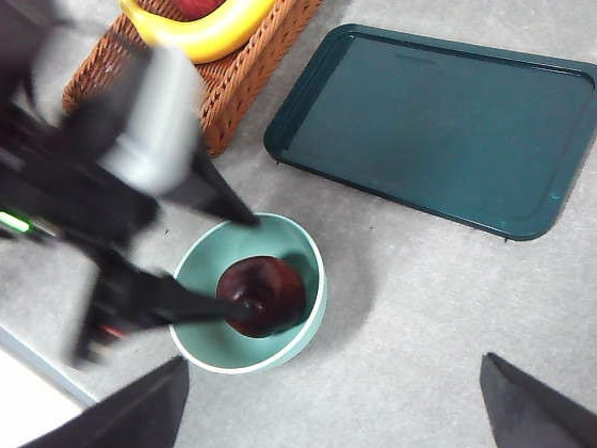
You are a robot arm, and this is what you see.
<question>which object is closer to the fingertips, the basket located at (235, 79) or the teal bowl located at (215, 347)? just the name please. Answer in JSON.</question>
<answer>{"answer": "teal bowl"}</answer>
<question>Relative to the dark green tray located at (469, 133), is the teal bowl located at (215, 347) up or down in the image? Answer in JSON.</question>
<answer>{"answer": "down"}</answer>
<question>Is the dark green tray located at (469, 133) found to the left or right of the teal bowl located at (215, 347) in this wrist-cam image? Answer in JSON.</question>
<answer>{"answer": "right"}</answer>
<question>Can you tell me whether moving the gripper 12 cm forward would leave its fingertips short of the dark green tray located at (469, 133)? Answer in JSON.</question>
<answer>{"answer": true}</answer>
